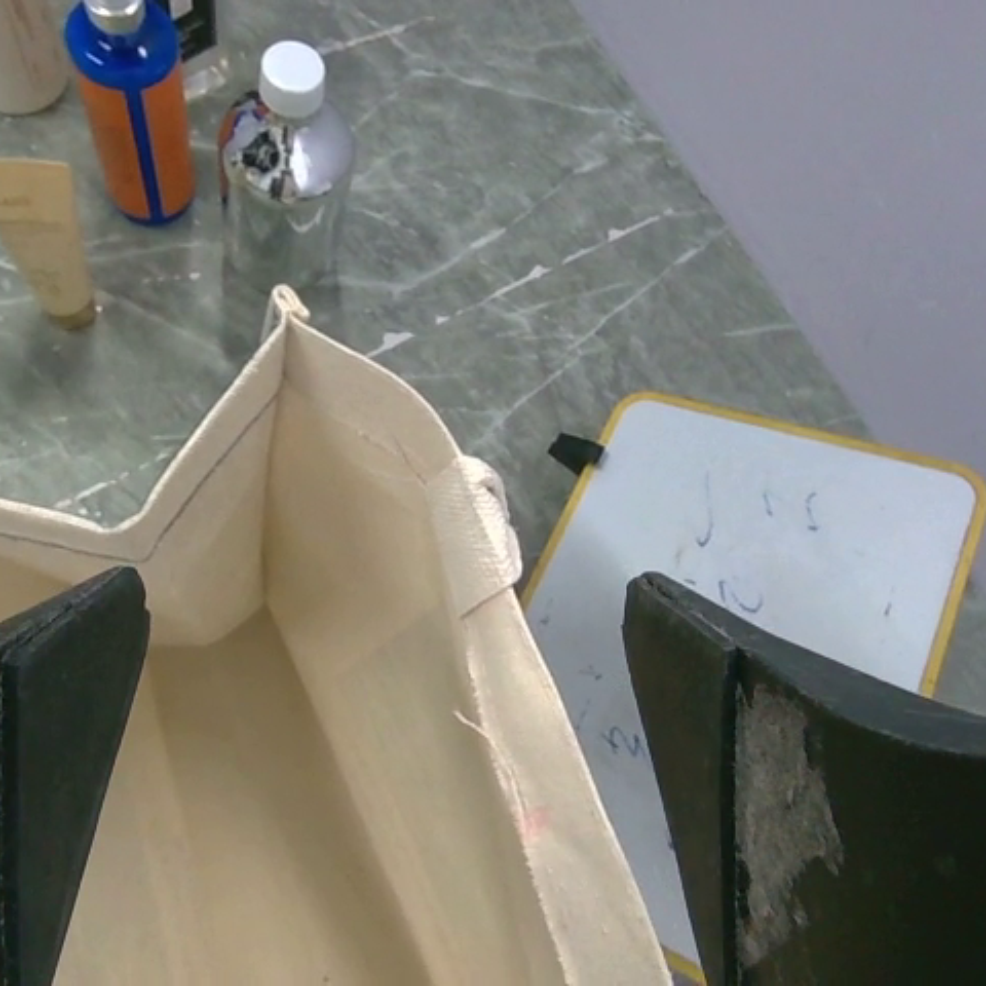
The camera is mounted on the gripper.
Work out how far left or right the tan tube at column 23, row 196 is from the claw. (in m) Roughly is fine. left 0.19 metres
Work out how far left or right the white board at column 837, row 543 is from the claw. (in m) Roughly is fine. right 0.23 metres
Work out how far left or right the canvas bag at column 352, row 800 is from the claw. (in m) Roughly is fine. left 0.03 metres
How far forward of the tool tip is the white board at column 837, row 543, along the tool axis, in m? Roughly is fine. 0.17 metres
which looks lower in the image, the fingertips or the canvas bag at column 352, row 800 the canvas bag at column 352, row 800
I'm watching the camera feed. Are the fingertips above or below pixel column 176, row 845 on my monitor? above
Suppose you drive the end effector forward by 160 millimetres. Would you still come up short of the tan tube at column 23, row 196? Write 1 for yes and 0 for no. 1
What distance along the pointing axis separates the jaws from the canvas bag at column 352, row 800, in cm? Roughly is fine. 7 centimetres
